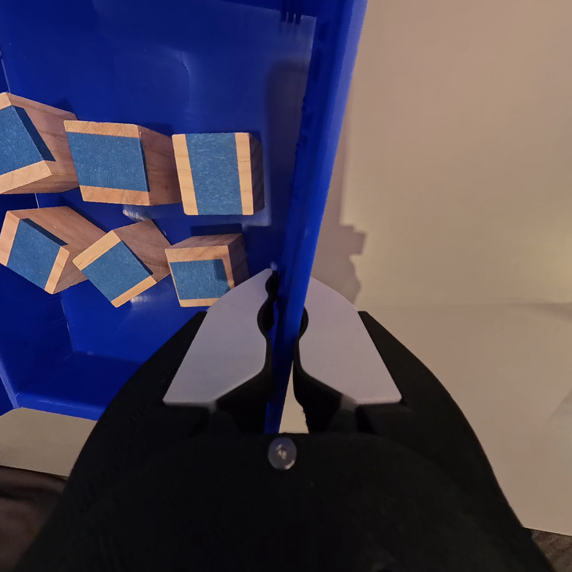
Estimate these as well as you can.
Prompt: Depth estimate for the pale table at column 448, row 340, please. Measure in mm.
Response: Roughly 198 mm.

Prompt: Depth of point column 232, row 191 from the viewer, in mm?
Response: Roughly 125 mm.

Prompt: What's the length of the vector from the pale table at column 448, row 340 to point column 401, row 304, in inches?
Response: ~2.1 in

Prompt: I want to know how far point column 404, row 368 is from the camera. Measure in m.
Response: Point column 404, row 368 sits about 0.073 m away.

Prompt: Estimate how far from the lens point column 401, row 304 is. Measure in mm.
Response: 188 mm.

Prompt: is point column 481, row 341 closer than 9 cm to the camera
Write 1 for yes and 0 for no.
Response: 0

